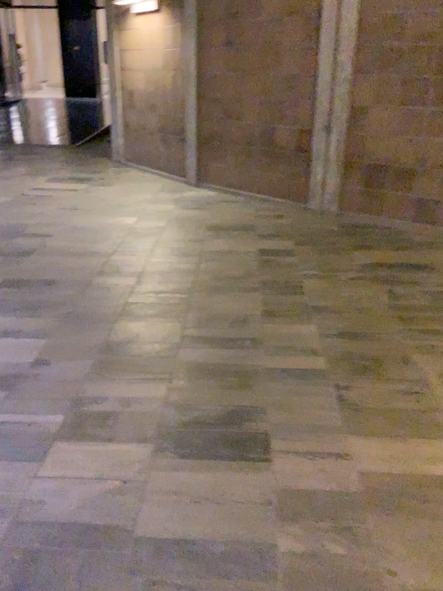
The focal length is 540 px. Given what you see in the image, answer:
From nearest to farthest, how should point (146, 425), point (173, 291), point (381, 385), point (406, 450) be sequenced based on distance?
point (406, 450) → point (146, 425) → point (381, 385) → point (173, 291)

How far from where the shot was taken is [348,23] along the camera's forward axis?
15.5ft

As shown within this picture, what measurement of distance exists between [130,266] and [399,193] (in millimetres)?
2594

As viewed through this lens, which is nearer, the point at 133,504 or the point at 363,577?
the point at 363,577

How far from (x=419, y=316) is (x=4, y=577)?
2532mm

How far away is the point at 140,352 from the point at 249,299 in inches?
36.3

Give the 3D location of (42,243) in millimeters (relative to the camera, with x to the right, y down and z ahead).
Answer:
(-1462, -424, 4387)

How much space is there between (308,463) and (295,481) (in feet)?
0.35

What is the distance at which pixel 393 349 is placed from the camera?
9.29 ft

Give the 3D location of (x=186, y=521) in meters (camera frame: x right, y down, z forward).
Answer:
(-0.11, 0.73, 1.75)

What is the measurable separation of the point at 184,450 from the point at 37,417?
65 cm

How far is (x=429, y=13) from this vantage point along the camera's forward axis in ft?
14.2

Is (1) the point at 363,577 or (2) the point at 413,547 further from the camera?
(2) the point at 413,547

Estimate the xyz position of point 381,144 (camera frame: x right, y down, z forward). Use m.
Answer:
(1.46, -1.38, 4.88)

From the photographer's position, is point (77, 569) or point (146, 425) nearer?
point (77, 569)

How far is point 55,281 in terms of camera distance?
12.0 feet

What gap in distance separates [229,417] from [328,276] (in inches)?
70.9

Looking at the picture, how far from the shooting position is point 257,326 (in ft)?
10.1

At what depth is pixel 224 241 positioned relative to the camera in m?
4.49

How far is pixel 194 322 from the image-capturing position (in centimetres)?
311

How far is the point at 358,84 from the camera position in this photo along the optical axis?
485 cm

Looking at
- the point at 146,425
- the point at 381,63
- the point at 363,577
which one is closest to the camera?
the point at 363,577

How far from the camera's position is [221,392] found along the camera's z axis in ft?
8.05
